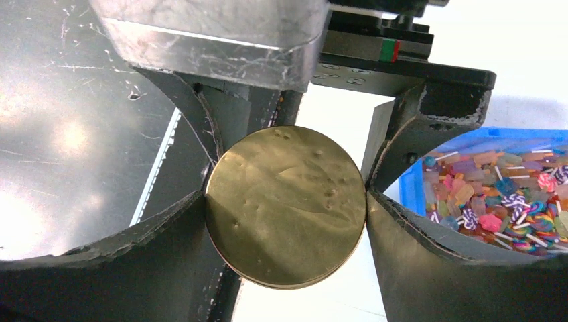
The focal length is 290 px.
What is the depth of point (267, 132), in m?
0.15
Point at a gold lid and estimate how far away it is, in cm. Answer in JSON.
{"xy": [287, 200], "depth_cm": 14.2}
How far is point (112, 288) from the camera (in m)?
0.07
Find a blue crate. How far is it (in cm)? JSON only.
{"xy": [515, 141], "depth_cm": 32.8}
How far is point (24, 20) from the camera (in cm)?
38.9
